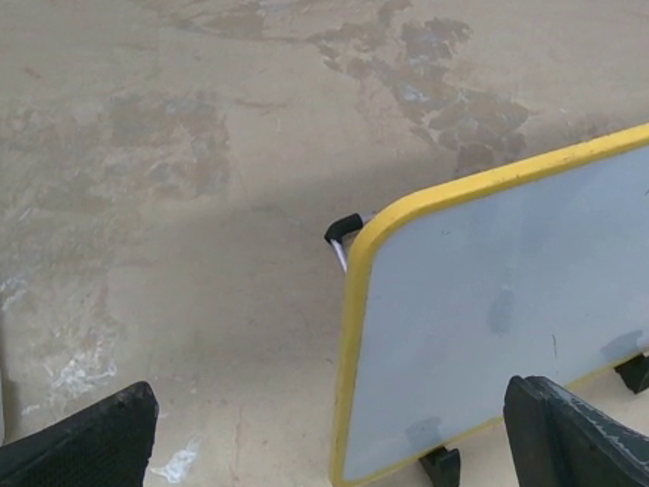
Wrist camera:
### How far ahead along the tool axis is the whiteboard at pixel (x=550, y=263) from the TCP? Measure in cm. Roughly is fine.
8 cm.

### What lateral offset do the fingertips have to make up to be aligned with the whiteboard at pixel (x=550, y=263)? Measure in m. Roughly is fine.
Roughly 0.07 m to the right for the whiteboard at pixel (x=550, y=263).

